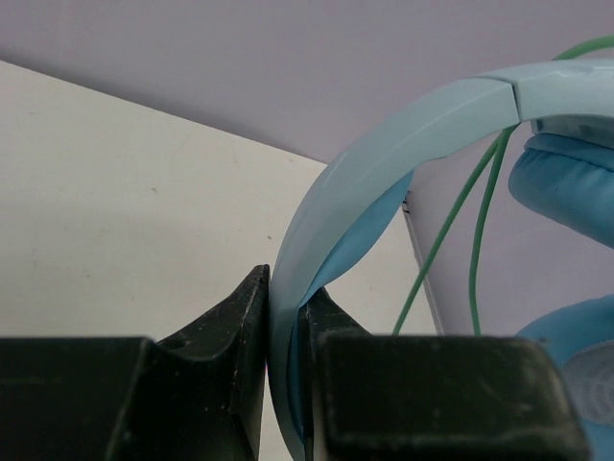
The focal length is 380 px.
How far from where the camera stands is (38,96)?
0.553 m

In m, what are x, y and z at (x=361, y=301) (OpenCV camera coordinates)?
(0.118, 0.128, 0.720)

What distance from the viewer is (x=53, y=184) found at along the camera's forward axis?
50.8 cm

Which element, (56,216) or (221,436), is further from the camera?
(56,216)

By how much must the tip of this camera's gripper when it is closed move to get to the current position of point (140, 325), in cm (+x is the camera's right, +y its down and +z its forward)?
(-20.2, 10.2, 33.9)

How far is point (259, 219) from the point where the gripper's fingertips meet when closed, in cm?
53.1

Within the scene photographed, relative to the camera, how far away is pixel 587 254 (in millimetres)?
657

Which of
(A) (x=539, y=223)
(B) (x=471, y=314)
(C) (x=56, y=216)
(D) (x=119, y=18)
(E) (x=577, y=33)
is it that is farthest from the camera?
(B) (x=471, y=314)

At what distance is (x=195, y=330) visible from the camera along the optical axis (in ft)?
0.279

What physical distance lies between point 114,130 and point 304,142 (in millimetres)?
363

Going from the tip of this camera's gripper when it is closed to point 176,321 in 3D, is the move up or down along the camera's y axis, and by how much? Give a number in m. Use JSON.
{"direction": "down", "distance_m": 0.103}

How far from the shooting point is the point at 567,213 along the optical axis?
0.111 metres

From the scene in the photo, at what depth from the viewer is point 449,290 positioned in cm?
86.4

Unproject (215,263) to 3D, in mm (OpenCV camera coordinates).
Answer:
(-131, 46, 587)

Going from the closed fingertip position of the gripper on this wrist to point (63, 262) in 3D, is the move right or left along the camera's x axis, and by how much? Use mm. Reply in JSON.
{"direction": "left", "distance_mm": 293}

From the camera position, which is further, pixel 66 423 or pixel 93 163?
pixel 93 163

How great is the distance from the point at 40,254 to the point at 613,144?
54.7 centimetres

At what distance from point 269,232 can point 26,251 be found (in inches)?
14.01

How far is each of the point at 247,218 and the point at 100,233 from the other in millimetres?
237

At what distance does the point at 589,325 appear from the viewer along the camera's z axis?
16.9 cm

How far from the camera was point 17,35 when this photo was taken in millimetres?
526

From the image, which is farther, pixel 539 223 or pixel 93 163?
pixel 539 223

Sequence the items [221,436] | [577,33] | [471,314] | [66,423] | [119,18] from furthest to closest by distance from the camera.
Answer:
1. [471,314]
2. [577,33]
3. [119,18]
4. [221,436]
5. [66,423]

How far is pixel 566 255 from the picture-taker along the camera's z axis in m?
0.683

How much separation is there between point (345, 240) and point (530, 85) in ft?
0.187

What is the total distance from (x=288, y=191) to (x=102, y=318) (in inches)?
15.92

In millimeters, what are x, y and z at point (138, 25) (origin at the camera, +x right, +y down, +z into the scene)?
(-231, -299, 535)
